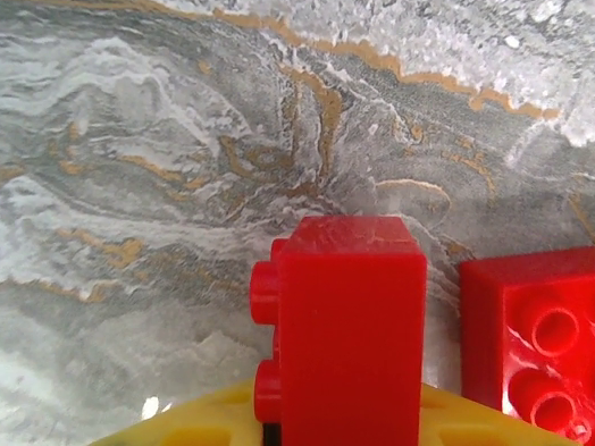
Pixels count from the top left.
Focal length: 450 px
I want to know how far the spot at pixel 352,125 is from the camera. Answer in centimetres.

Estimated at 9.0 cm.

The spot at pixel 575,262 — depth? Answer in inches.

Close to 3.4 in.

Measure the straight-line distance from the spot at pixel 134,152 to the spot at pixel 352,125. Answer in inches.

The distance is about 1.7 in.

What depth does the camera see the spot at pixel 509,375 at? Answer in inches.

Estimated at 3.1 in.

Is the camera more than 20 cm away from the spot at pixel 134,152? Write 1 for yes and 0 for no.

0

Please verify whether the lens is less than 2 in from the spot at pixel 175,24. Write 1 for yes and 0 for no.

0

